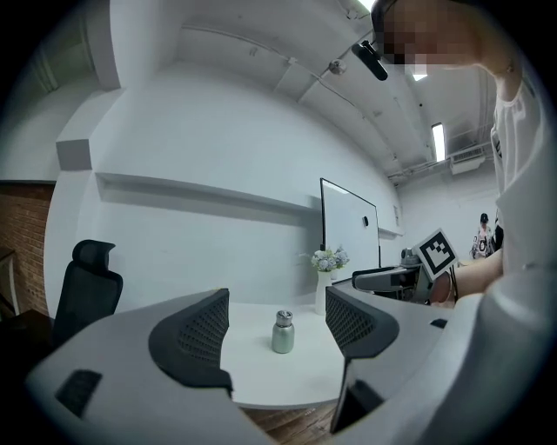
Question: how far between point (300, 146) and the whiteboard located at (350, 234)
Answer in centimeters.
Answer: 105.6

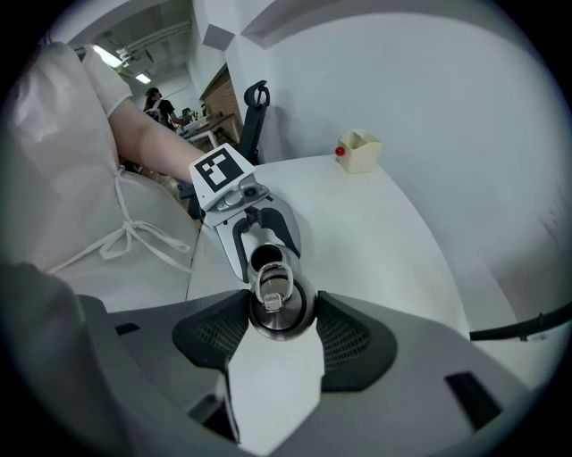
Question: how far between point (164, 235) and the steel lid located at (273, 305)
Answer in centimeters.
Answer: 26.6

